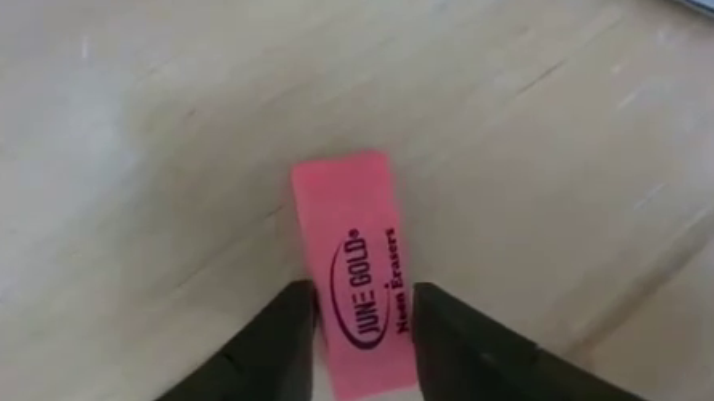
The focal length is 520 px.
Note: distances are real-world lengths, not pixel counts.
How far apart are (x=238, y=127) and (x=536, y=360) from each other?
6.4cm

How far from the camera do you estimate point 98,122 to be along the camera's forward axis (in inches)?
3.56

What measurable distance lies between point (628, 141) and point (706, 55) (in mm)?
27

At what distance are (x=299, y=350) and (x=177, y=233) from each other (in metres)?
0.036

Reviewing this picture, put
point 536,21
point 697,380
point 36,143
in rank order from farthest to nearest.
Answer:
point 697,380, point 536,21, point 36,143

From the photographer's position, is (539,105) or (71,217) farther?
(539,105)

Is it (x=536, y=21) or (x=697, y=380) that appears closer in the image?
(x=536, y=21)

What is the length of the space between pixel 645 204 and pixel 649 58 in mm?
33

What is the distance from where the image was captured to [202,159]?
3.78 inches

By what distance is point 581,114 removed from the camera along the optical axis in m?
0.117

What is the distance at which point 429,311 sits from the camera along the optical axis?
9.4 centimetres

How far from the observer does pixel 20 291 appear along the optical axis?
8.9 cm

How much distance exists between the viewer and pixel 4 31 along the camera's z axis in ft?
0.279

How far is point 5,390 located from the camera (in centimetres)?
9.0

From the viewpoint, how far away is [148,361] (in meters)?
0.097

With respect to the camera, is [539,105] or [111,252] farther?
[539,105]

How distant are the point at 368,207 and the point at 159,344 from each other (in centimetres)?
4.8

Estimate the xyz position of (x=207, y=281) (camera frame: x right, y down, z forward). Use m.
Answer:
(-0.029, 0.016, 0.099)

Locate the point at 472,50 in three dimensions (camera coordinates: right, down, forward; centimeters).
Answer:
(2.3, -3.0, 10.8)

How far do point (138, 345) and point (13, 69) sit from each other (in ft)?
0.177

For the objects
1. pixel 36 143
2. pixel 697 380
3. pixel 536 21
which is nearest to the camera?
pixel 36 143

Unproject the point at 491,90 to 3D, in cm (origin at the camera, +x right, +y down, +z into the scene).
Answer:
(2.8, -2.3, 11.1)

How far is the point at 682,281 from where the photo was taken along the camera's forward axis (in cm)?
12.9
